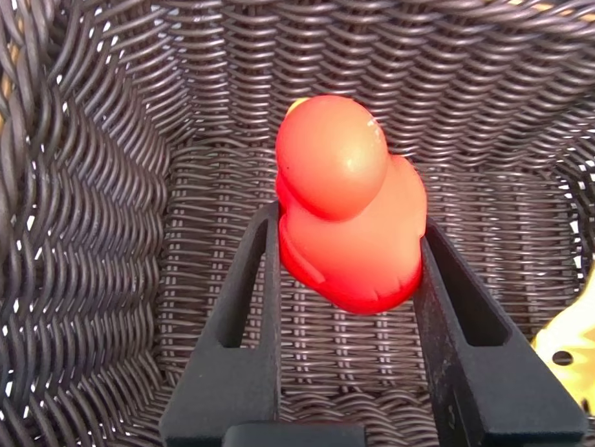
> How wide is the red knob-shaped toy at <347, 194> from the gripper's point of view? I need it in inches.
Close to 1.5 in.
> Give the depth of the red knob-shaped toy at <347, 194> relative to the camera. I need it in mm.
I'd say 93 mm.
